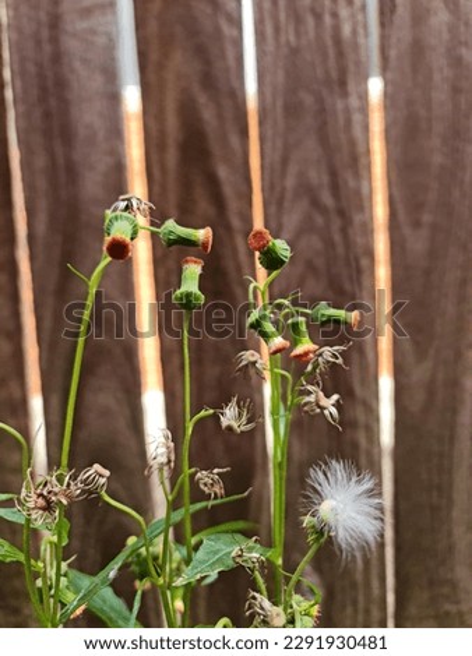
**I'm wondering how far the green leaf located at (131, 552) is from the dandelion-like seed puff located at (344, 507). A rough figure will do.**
0.06 metres

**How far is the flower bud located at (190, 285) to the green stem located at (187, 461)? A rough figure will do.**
0.05 metres

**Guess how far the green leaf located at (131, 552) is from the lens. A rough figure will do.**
0.31 metres

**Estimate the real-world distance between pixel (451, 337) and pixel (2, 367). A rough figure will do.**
0.13 metres

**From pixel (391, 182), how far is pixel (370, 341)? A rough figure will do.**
0.05 metres

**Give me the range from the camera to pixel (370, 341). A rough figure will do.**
0.36 metres

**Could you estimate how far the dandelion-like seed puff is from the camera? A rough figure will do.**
0.32 metres

